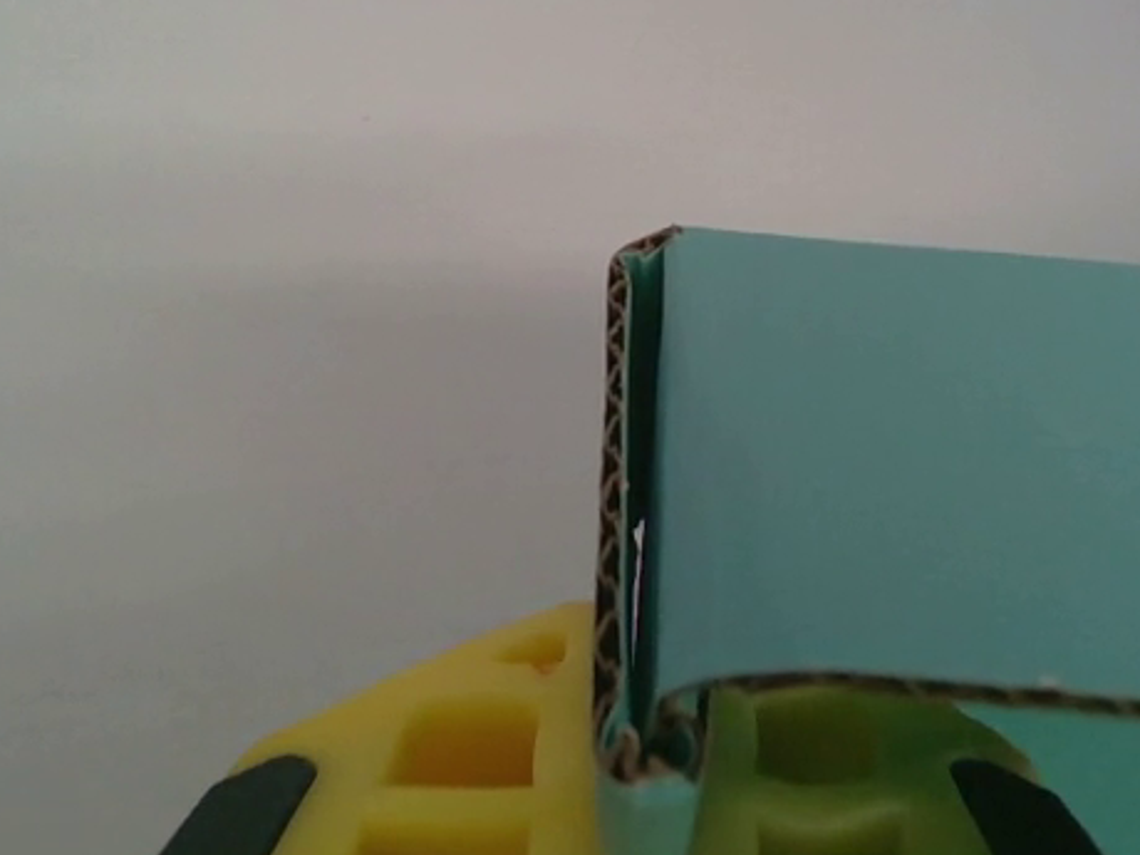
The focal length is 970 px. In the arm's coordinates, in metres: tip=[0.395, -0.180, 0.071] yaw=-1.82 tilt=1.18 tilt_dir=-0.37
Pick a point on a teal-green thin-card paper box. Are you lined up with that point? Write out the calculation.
Teal-green thin-card paper box: at (1094, 504)
Spot straight below the gripper: (646, 652)
Gap right in the picture ~ 0.023 m
Gap up in the picture ~ 0.001 m
Picture right, in the arm's axes = (cos(yaw), sin(yaw)) = (cos(-1.82), sin(-1.82)) = (-0.247, -0.969)
Picture up, in the arm's axes = (-sin(yaw), cos(yaw)) = (0.969, -0.247)
Move = gap right * picture right + gap up * picture up = 0.023 * (-0.247, -0.969) + 0.001 * (0.969, -0.247) = (-0.005, -0.023) m
Target = tip + move = (0.395, -0.180) + (-0.005, -0.023) = (0.390, -0.203) m
Length of the move = sqrt((-0.005)**2 + (-0.023)**2) = 0.024 m
Lined up (within 0.02 m)? 0.024 >= 0.02, so no
